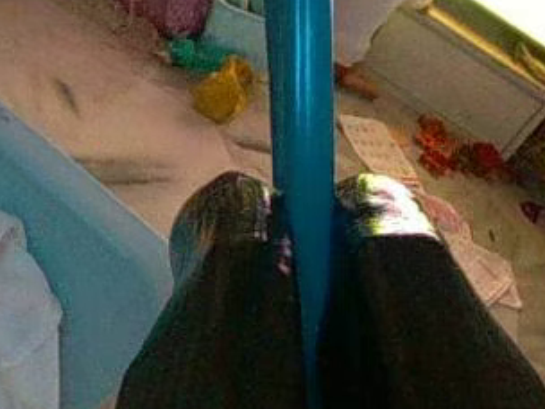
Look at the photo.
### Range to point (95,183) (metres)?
Maybe 0.366 m.

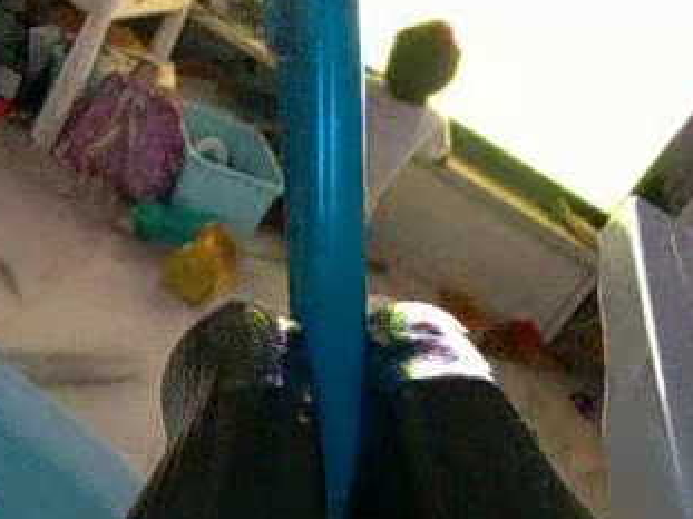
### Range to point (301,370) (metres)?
Maybe 0.076 m.

